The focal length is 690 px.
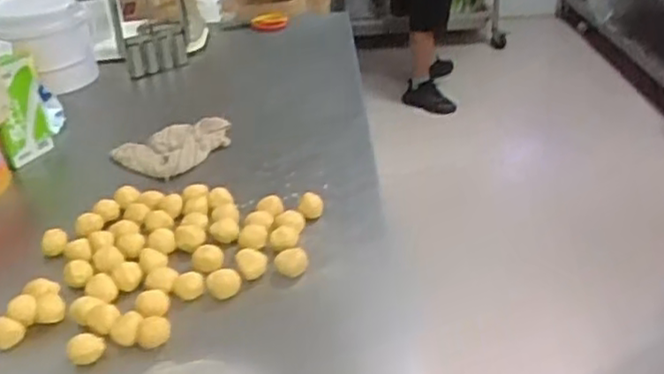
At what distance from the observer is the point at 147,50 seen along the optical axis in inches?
71.46

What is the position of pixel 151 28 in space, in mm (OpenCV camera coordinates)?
(-481, -422, 1828)

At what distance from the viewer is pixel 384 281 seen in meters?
1.050

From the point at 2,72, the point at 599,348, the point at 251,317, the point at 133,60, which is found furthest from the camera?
the point at 133,60

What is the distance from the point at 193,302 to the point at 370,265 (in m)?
0.270

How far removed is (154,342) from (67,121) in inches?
30.75

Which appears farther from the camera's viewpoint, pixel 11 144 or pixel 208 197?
pixel 11 144

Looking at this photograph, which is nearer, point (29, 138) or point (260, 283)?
point (260, 283)

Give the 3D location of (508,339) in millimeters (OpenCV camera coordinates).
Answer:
(357, 308, 1390)

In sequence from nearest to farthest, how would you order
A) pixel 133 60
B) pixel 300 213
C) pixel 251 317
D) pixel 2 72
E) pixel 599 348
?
pixel 251 317, pixel 300 213, pixel 2 72, pixel 599 348, pixel 133 60

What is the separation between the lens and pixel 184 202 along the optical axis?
108.1cm

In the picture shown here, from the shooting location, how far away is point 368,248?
1.037m

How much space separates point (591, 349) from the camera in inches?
55.65

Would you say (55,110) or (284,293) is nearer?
(284,293)

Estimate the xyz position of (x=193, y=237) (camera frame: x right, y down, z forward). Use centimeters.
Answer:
(-20.5, 7.5, 102.1)

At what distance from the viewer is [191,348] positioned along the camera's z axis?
821 mm

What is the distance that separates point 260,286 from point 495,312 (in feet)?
2.050

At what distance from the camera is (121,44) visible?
1.782 metres

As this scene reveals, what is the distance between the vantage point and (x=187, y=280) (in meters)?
0.932

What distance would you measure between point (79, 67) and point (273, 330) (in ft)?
3.724

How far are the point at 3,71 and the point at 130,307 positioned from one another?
597 mm

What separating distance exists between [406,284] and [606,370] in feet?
1.867

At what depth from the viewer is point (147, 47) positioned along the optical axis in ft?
5.832
